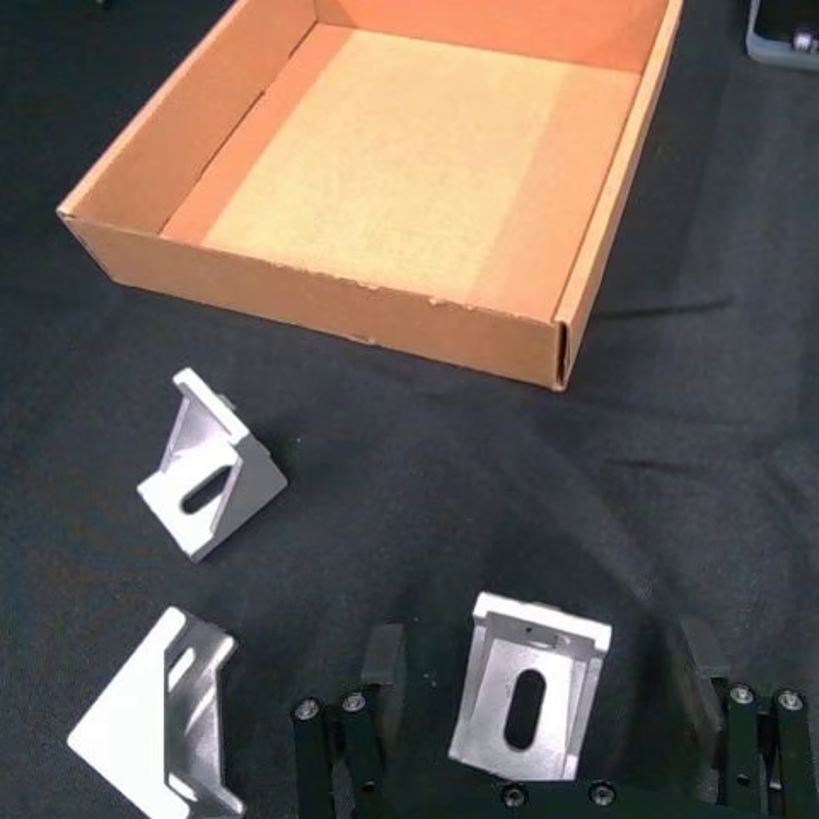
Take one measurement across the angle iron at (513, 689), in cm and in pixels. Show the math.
Actual size ≈ 3.5 cm
Opposite edges: (468, 678), (591, 708)
Size in the image = √((591 - 468)² + (708 - 678)²) = 127 px
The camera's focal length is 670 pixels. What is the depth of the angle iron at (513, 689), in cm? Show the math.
Depth = focal length × actual size / size in the image = 670 × 3.5 / 127 = 18.5 cm
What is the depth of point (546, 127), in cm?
32.5
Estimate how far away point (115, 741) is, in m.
0.166
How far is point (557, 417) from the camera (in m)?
0.246
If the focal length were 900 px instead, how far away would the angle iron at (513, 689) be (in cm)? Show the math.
Depth = focal length × actual size / size in the image = 900 × 3.5 / 127 = 24.8 cm
